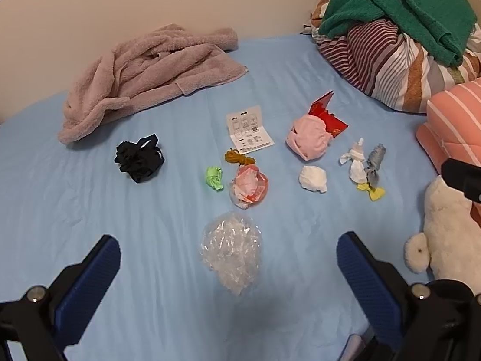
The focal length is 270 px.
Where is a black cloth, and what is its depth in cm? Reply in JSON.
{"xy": [139, 158], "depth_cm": 55.4}
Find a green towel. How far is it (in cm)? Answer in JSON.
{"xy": [420, 9], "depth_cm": 48.7}
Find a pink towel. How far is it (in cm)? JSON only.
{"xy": [149, 76], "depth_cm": 72.9}
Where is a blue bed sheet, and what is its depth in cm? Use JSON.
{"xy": [53, 228], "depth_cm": 53.5}
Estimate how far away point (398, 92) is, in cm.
58.9
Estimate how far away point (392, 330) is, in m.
0.06
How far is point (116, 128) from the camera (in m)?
0.71
